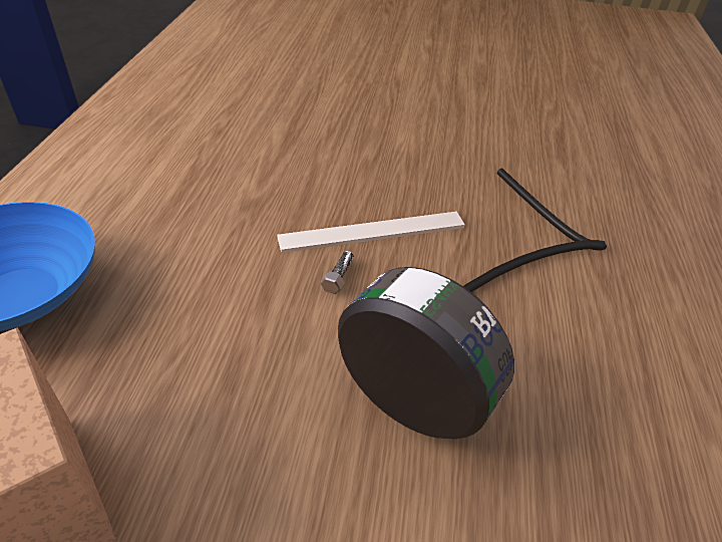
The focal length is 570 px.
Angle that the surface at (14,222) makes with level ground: 54°
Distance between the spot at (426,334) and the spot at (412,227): 18.1 centimeters
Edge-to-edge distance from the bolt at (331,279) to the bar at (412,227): 1.6 centimeters
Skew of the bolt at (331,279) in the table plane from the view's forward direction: 18°
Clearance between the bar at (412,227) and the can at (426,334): 9.7 centimeters
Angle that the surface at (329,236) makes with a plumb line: 90°
